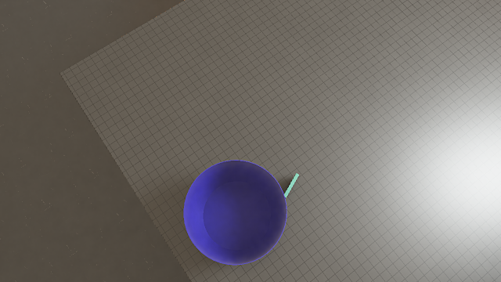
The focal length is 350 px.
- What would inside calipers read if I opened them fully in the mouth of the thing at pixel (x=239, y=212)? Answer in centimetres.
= 19.4
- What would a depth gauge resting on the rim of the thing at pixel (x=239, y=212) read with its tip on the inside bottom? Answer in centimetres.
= 9.9
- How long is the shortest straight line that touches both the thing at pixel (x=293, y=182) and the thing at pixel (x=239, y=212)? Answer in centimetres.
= 1.1
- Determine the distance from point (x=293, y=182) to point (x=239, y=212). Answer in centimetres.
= 13.4
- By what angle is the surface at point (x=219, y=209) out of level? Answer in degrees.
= 0
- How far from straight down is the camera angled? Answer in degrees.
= 17
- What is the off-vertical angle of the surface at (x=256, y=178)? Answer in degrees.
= 20
